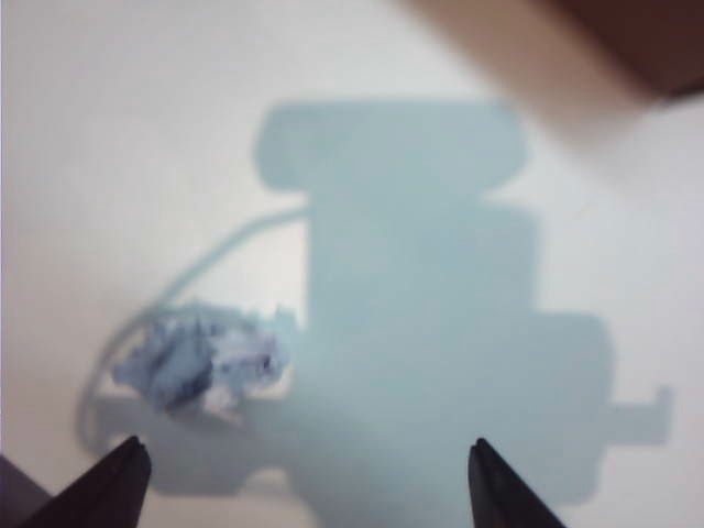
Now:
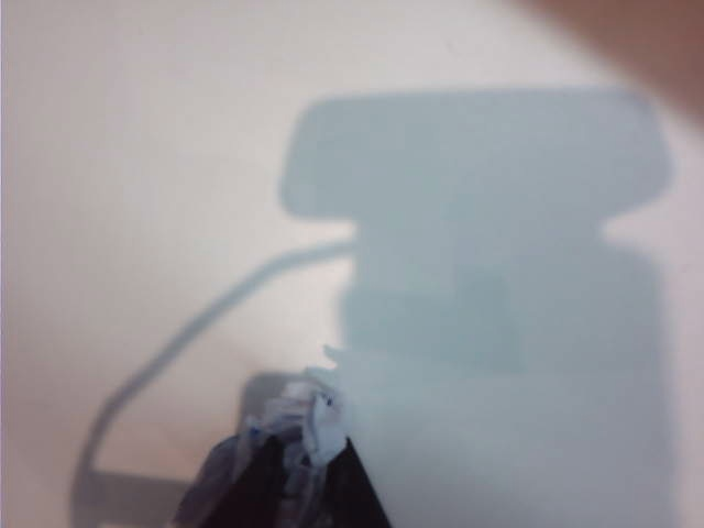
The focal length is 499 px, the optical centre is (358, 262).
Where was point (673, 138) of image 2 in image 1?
[473, 86]
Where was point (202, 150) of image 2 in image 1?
[144, 45]
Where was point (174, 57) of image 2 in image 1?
out of view
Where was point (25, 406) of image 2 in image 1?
out of view
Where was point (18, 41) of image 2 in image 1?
out of view
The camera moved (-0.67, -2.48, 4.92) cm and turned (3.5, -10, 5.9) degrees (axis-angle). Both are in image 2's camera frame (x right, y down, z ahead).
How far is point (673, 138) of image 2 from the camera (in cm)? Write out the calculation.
Match in image 1: (473, 86)
Lens distortion: small
Without the rotation = (473, 86) rotated by (-3.5, 10, -5.9) degrees = (548, 95)
Parallax in x = 548 - 673 = -125 px
Pixels from centre = 548 - 358 = 190 px
Depth = (focal length · move right - pixels from centre · move ahead) / parallax = (499 · (-0.67) - 190 · 4.92) / (-125) = (-334.33 - 934.8) / (-125) = -1269.13 / (-125) = 10.2 cm
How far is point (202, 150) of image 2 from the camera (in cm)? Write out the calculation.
Match in image 1: (144, 45)
Lens distortion: small
Without the rotation = (144, 45) rotated by (-3.5, 10, -5.9) degrees = (227, 109)
Parallax in y = 109 - 150 = -41 px
Pixels from centre = 109 - 262 = -153 px
Depth = (focal length · move down - pixels from centre · move ahead) / parallax = (499 · (-2.48) - (-153) · 4.92) / (-41) = (-1237.52 - (-752.76)) / (-41) = -484.76 / (-41) = 11.8 cm
